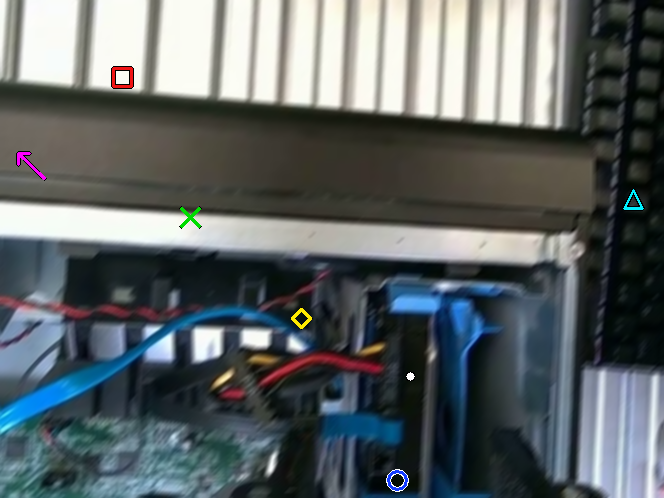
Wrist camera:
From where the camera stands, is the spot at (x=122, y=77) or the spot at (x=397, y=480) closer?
spot at (x=397, y=480)
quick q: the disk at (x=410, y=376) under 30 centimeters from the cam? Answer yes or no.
Yes
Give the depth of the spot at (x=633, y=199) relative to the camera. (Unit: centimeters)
32.8
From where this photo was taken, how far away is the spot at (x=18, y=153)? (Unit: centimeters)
16.6
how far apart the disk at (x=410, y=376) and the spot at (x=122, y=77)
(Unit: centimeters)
25.7
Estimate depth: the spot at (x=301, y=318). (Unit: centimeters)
24.2
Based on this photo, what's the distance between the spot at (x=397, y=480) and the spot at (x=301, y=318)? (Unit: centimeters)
7.8
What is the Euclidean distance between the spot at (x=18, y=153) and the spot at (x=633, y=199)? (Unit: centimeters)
32.3
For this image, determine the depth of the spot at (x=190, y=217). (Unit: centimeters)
17.1
